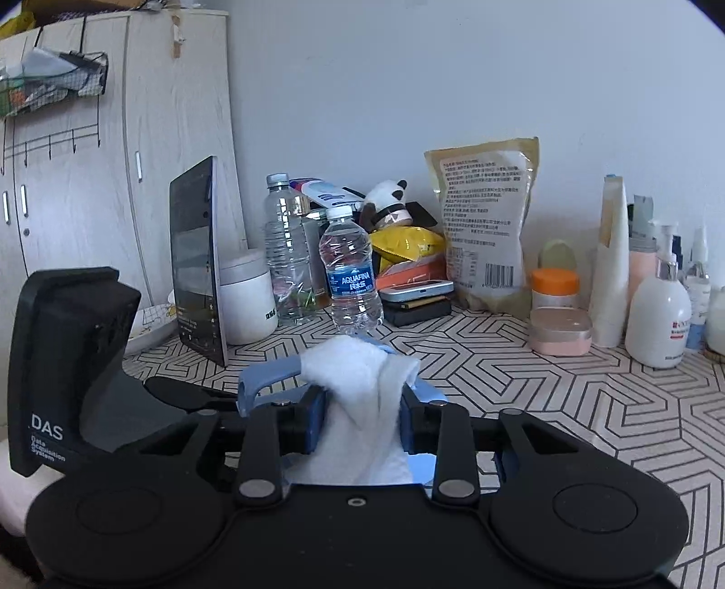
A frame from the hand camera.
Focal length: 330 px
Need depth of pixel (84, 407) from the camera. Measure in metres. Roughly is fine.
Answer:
0.09 metres.
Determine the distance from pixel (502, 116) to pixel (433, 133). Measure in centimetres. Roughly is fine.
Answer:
13 centimetres.
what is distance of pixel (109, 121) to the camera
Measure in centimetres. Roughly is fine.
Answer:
64 centimetres.
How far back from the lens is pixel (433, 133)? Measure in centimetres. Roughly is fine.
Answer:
53 centimetres.
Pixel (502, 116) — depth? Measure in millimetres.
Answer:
432 millimetres.
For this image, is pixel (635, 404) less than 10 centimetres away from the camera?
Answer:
Nope.
